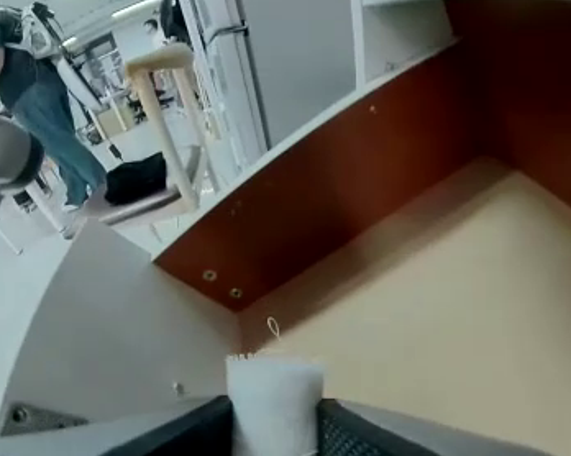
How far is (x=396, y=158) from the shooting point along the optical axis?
0.582 ft

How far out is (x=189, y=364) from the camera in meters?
0.15

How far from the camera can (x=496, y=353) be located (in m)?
0.10

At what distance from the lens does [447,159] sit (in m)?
0.19

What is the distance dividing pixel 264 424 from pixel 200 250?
0.435 feet

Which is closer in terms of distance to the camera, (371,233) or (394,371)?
(394,371)

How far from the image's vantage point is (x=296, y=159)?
0.533 ft

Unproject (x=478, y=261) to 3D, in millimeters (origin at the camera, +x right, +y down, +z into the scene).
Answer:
(126, 17, 140)

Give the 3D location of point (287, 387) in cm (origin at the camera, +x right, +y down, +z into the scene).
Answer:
(0.1, 6.3, 8.6)

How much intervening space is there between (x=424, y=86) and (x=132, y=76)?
1.395 ft

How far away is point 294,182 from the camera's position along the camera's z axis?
0.559 feet

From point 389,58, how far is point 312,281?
17.3 cm

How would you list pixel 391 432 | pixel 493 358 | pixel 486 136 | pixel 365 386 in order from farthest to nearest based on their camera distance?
pixel 486 136
pixel 365 386
pixel 493 358
pixel 391 432

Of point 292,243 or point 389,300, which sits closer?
point 389,300

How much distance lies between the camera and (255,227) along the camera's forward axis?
0.599ft

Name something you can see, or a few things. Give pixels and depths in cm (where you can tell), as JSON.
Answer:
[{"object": "person", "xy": [28, 94]}, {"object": "open desk drawer", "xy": [529, 307]}, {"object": "small white roll", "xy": [274, 428], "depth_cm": 7.9}]

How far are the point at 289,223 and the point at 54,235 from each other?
312.8 cm

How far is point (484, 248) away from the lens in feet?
0.47
